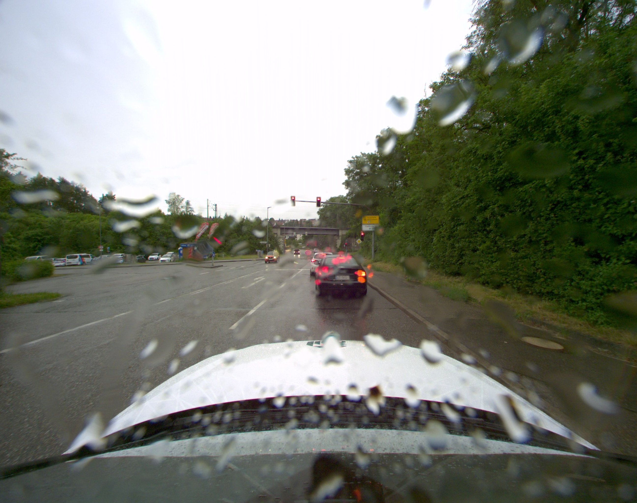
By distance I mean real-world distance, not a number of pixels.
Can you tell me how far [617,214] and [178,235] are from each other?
229 feet

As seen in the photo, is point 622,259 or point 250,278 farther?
point 250,278

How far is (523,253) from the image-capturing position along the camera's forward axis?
6.21 meters

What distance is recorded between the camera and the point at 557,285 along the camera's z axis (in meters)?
5.35

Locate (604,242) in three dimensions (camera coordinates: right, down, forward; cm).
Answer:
(586, -17, 495)

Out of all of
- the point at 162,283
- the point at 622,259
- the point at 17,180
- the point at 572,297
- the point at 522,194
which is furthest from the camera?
the point at 162,283

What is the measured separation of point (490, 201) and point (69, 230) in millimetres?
86022

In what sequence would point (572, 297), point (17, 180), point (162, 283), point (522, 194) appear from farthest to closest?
point (162, 283) > point (17, 180) > point (522, 194) > point (572, 297)

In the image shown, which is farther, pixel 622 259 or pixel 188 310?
pixel 188 310

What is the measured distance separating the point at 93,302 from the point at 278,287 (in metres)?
5.94

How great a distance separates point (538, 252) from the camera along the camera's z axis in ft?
19.1

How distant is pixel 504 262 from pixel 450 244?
9.77 feet

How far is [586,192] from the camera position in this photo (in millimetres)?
4843

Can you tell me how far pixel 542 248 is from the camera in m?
5.67

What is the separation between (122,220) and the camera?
2484 inches

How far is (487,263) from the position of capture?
7.39 meters

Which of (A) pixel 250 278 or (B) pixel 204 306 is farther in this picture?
(A) pixel 250 278

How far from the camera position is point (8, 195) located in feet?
23.4

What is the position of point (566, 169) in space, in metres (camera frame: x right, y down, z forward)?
(5.13, -1.68, 5.03)

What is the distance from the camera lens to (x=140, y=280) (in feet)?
46.2

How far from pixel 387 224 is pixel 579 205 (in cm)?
2132

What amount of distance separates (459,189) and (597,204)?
3816 mm

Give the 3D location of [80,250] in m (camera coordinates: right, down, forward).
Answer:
(-53.81, 0.10, 53.00)
